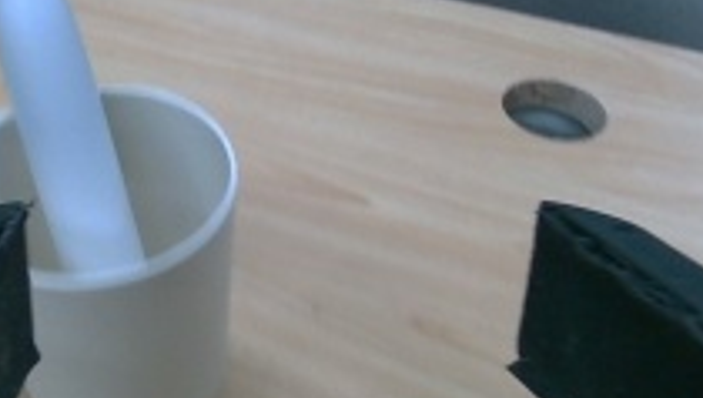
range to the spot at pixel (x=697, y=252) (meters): 0.33
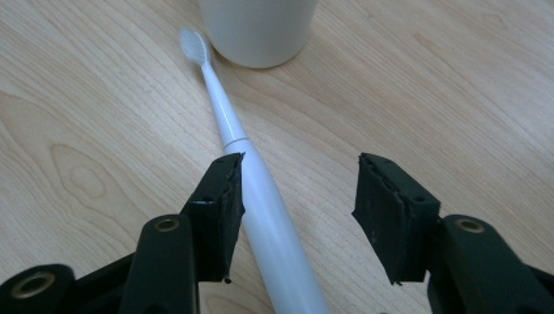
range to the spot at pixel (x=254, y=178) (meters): 0.16
